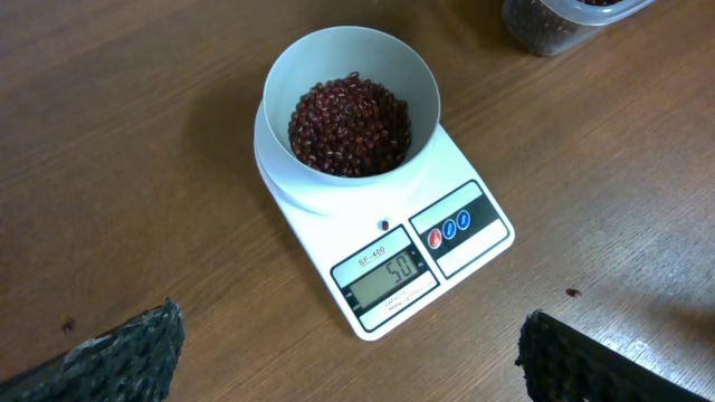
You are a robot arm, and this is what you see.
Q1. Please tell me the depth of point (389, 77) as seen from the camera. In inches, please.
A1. 11.2 in

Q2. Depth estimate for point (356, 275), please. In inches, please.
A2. 10.8 in

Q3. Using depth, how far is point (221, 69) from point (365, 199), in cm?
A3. 19.9 cm

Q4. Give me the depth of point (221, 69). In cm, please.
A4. 34.6 cm

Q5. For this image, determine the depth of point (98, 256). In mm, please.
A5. 286 mm

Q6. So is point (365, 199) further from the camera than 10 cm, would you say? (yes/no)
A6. yes

